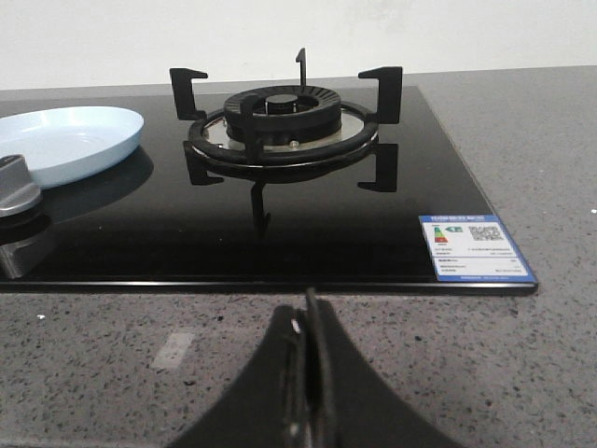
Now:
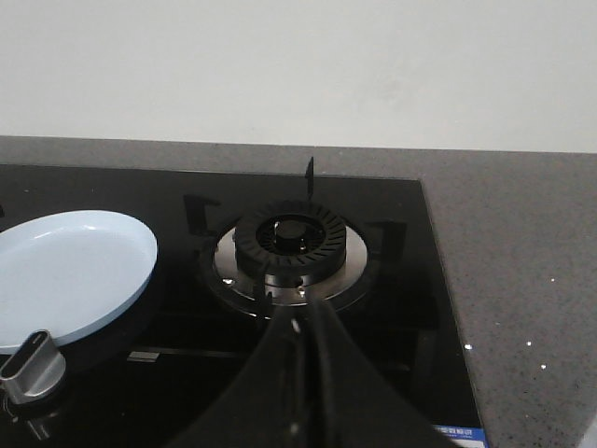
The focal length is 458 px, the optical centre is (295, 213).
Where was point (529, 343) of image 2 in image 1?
[541, 172]
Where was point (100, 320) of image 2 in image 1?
[80, 163]
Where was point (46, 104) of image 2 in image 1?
[38, 50]
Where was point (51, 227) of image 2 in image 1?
[36, 121]
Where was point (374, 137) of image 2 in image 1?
[368, 65]
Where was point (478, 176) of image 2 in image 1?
[477, 83]
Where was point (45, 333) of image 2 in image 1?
[18, 156]
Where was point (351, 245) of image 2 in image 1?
[346, 119]
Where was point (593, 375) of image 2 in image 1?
out of view
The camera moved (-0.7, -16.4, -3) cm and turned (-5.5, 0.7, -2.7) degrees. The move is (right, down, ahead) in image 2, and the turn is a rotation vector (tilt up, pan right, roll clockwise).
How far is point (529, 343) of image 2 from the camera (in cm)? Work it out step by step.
Same point in image 1: (541, 172)
Lens distortion: small
With the camera's turn undone = (541, 172) rotated by (5.5, -0.7, 2.7) degrees = (539, 139)
Parallax in y = 139 - 343 = -204 px
Pixels from centre = 139 - 213 = -74 px
Depth = (focal length × move down - pixels from centre × move ahead) / parallax = (458 × (-16.4) - (-74) × (-3)) / (-204) = (-7511.2 - 222) / (-204) = -7733.2 / (-204) = 37.9 cm
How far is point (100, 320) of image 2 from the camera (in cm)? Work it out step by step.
Same point in image 1: (80, 163)
Lens distortion: small
With the camera's turn undone = (80, 163) rotated by (5.5, -0.7, 2.7) degrees = (73, 107)
Parallax in y = 107 - 320 = -213 px
Pixels from centre = 107 - 213 = -106 px
Depth = (focal length × move down - pixels from centre × move ahead) / parallax = (458 × (-16.4) - (-106) × (-3)) / (-213) = (-7511.2 - 318) / (-213) = -7829.2 / (-213) = 36.8 cm
